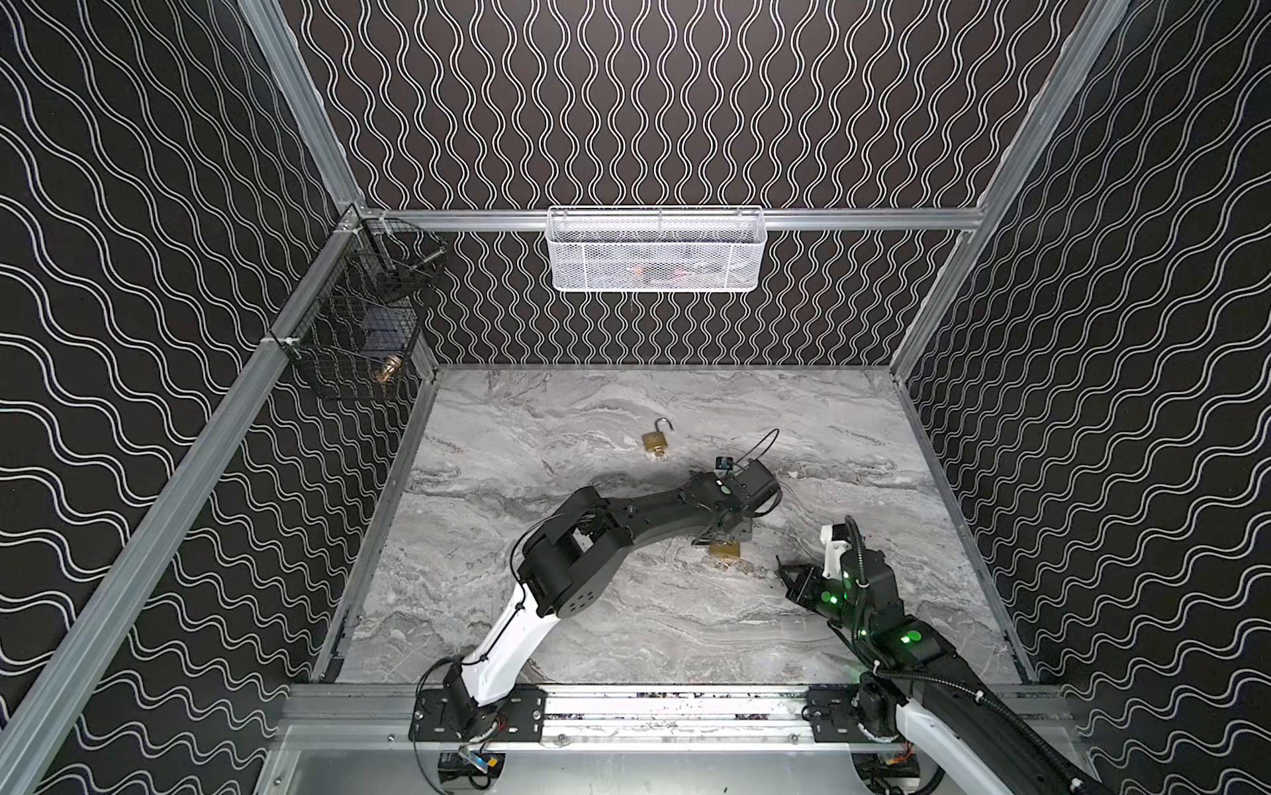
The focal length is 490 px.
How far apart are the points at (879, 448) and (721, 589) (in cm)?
49.1
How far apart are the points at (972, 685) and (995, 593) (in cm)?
47.9
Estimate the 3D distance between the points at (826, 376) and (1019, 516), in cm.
49.0
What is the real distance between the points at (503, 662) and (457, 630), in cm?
28.0
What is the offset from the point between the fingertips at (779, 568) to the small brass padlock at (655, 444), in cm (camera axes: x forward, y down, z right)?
20.6, -20.7, -21.0
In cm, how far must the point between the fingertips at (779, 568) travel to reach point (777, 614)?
7.9
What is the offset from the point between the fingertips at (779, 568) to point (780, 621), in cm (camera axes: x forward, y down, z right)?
-1.0, 8.7, -0.1
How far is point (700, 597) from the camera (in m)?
0.877
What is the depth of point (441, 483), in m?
1.023
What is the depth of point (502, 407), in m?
1.153
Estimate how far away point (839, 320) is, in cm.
117.1
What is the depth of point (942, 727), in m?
0.596
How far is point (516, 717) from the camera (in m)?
0.751
